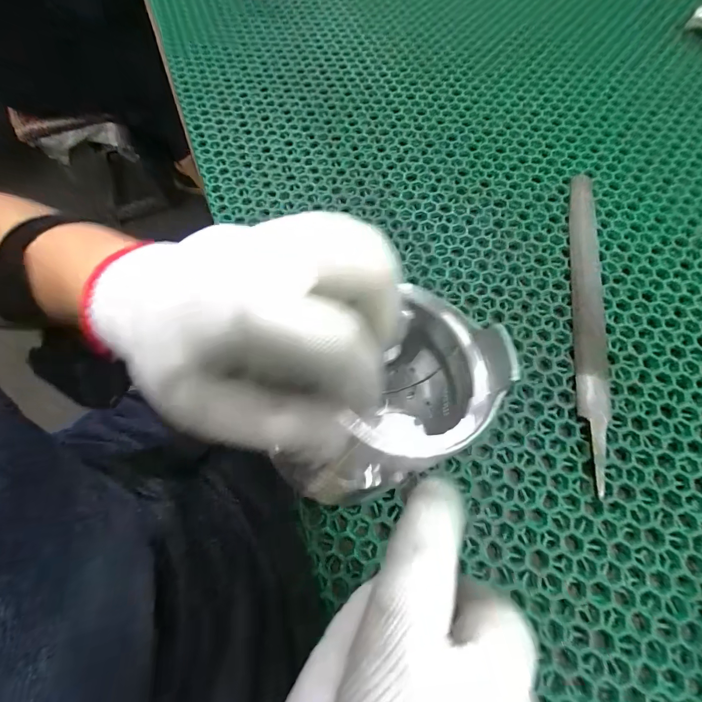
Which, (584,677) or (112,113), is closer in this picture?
(584,677)

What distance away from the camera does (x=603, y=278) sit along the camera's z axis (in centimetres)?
26.0

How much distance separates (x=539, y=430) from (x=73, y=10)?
3.234ft

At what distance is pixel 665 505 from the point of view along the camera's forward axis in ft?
0.664

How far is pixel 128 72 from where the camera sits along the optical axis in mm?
758

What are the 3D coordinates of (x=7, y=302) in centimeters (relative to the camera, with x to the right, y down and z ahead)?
(-18.5, -2.6, 19.6)

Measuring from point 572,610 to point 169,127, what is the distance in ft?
3.680

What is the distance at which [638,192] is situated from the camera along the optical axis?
29.3 centimetres

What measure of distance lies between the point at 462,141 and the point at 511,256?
126mm

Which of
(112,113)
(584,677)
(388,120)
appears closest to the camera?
(584,677)

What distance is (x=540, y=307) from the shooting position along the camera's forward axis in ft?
0.836

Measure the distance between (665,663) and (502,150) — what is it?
1.156 ft

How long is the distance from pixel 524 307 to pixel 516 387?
6.1cm

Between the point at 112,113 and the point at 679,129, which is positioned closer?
the point at 679,129

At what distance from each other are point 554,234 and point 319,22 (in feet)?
1.177

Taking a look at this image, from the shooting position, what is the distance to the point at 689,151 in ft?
1.003

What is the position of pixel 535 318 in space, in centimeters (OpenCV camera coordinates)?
(12.7, -2.2, 25.2)

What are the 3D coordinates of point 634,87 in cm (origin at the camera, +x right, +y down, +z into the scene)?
(26.3, -24.5, 33.9)

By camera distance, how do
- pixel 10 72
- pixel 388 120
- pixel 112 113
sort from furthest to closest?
1. pixel 112 113
2. pixel 10 72
3. pixel 388 120

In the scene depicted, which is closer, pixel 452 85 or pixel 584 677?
pixel 584 677

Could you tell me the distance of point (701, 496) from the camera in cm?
20.3

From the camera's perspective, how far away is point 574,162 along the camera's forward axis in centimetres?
30.7

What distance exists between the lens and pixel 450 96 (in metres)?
0.345
